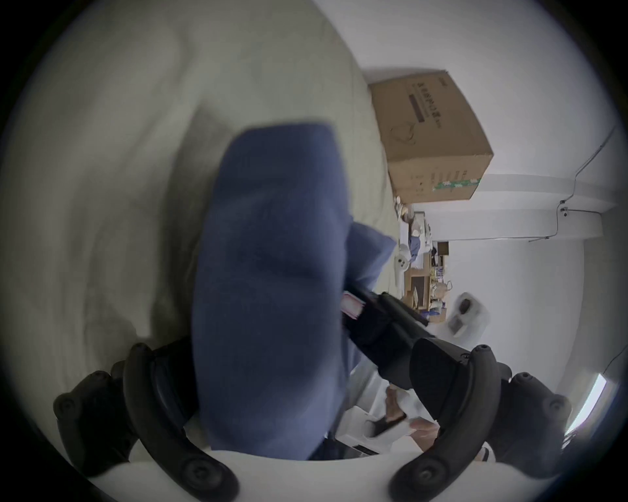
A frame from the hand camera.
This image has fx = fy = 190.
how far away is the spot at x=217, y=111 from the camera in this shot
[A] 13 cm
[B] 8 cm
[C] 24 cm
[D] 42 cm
B
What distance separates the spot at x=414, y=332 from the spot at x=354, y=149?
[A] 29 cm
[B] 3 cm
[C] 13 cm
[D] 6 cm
A
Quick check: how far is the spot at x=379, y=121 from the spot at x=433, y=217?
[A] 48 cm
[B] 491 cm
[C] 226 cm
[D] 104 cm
C
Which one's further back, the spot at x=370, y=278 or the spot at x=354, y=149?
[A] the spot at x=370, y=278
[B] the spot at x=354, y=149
B
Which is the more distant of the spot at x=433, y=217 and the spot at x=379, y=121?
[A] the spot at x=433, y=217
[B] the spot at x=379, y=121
A
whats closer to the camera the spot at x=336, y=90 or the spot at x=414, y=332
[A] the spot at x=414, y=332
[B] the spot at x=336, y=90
A
